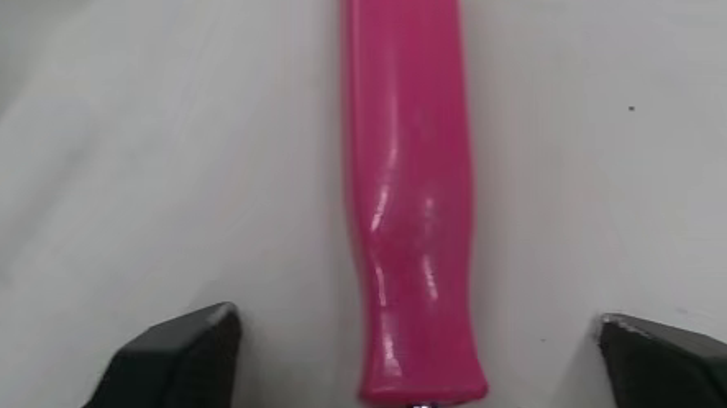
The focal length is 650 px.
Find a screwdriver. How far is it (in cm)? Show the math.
Location: (406, 133)
Endpoints: (361, 283), (468, 276)
Size in pixels = √((468 − 361)² + (283 − 276)²) = 107 px
Actual size ≈ 1.6 cm
Depth = focal length × actual size / size in pixels = 650 × 1.6 / 107 = 9.7 cm
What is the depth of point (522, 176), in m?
0.113
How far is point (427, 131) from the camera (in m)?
0.097
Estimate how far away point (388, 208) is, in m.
0.094
